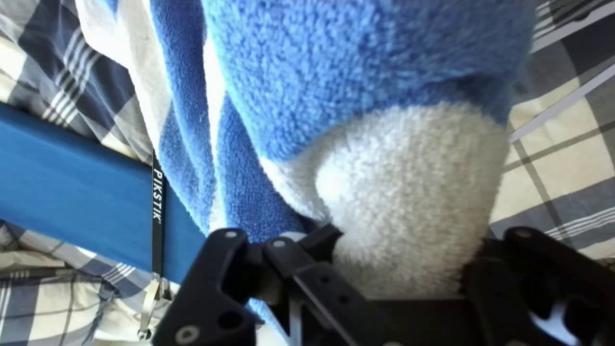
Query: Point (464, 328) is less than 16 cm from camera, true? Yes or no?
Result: yes
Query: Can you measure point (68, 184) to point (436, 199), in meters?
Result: around 0.731 m
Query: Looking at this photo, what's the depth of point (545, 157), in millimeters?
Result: around 486 mm
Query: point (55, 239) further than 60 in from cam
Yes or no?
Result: no
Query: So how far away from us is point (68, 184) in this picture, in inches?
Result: around 25.7 in
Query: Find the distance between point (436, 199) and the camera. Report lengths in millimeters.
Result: around 108 mm
